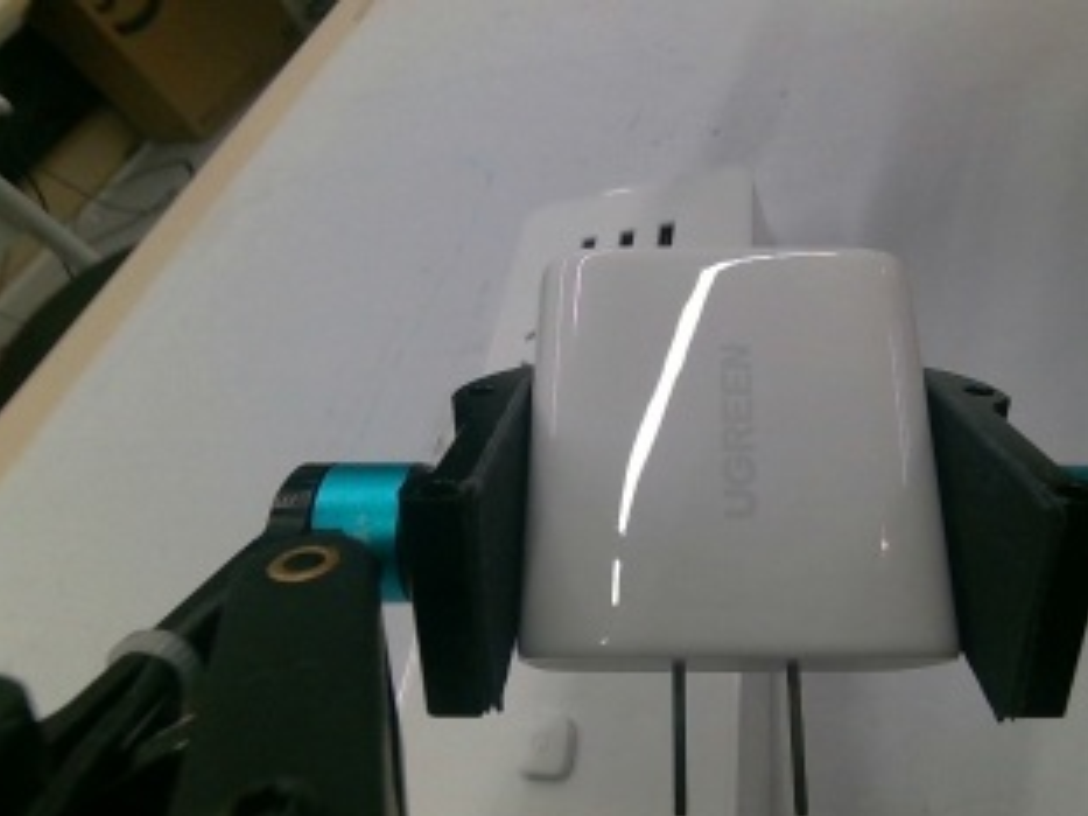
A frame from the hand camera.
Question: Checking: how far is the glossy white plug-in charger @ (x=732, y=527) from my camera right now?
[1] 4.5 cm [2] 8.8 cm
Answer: [2] 8.8 cm

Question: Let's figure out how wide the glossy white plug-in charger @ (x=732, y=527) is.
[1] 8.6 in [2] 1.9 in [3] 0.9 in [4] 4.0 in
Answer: [2] 1.9 in

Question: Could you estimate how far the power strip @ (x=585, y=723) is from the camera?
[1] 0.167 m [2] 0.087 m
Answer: [1] 0.167 m

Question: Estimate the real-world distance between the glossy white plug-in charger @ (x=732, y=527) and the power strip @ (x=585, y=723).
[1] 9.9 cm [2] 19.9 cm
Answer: [1] 9.9 cm

